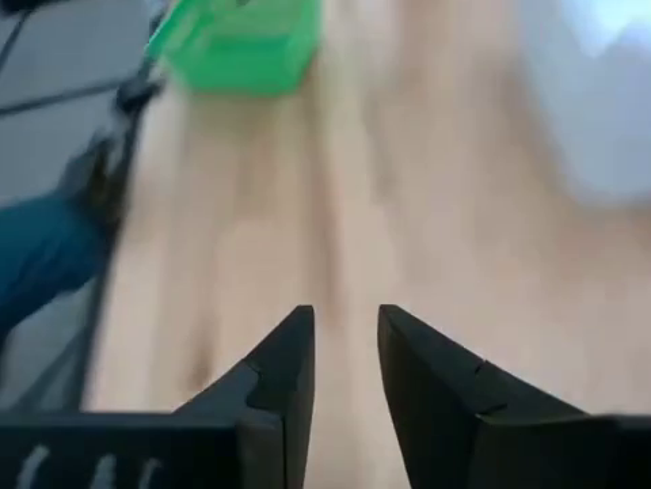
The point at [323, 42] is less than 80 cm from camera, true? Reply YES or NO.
YES
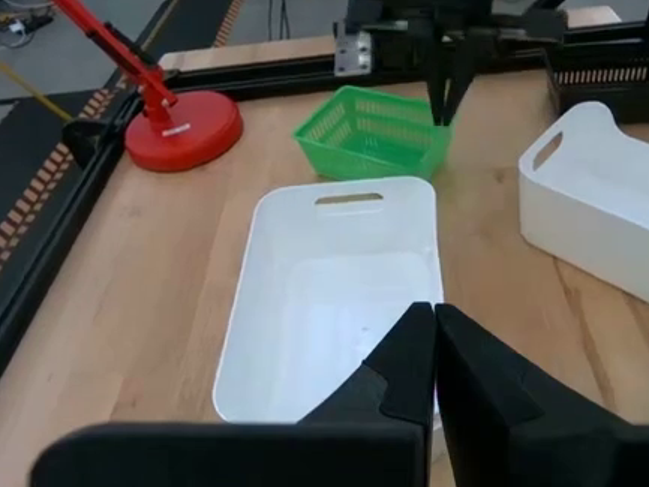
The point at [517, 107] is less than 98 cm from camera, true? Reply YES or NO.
YES
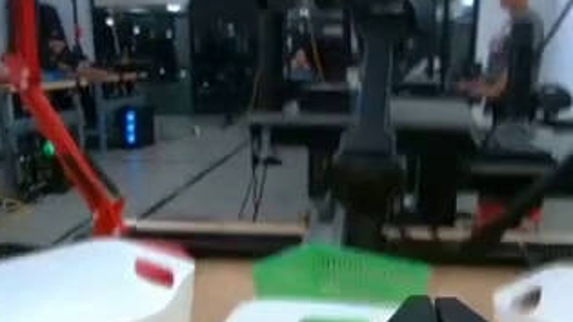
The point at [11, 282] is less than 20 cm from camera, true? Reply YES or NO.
NO
